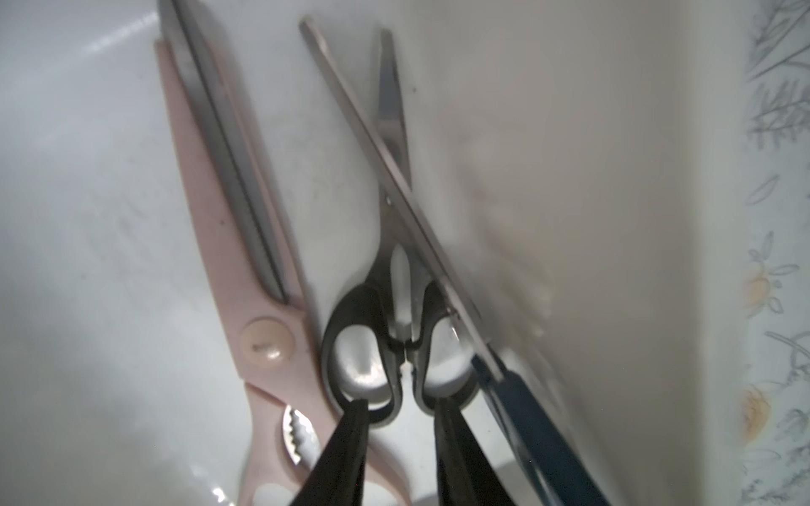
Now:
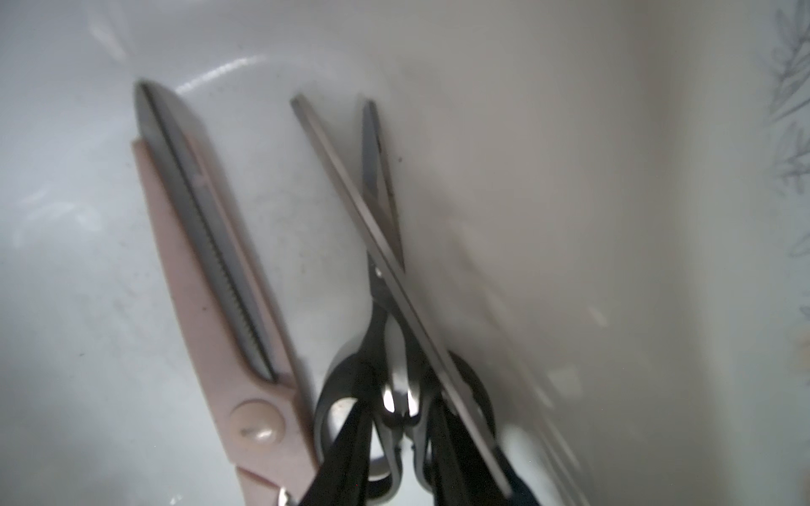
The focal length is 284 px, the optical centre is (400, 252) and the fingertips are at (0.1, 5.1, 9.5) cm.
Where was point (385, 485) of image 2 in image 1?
[386, 411]
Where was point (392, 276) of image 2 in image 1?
[402, 200]
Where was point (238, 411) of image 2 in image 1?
[250, 327]
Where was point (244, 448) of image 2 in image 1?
[254, 364]
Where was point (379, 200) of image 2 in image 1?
[391, 129]
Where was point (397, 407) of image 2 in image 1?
[400, 334]
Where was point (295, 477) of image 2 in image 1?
[301, 396]
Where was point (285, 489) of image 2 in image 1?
[291, 408]
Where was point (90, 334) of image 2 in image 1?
[93, 255]
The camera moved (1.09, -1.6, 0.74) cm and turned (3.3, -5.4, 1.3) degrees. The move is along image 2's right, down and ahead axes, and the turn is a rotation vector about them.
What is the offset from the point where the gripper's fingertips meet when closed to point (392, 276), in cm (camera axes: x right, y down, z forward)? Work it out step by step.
Same point in image 1: (402, 200)
Lens distortion: small, but non-square pixels can throw off triangulation
Depth ≈ 8.4 cm
Right of the camera = (x − centre x) × depth / focal length = (392 − 400) × 8.4 / 284 = -0.2 cm
Down from the camera = (y − centre y) × depth / focal length = (276 − 252) × 8.4 / 284 = 0.7 cm
Offset = (right, down, depth) − fingertips = (-0.2, 0.7, 8.4) − (0.1, 5.1, 9.5) = (-0.3, -4.4, -1.1) cm
Between the fingers? no
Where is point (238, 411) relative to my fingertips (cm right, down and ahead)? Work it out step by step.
Same point in image 1: (250, 327)
Lens distortion: small, but non-square pixels can throw off triangulation
Depth ≈ 9.0 cm
Right of the camera ≈ -5.1 cm
Down from the camera ≈ 4.7 cm
Offset = (right, down, depth) − fingertips = (-5.1, 4.7, 9.0) − (0.1, 5.1, 9.5) = (-5.2, -0.4, -0.5) cm
Between the fingers? no
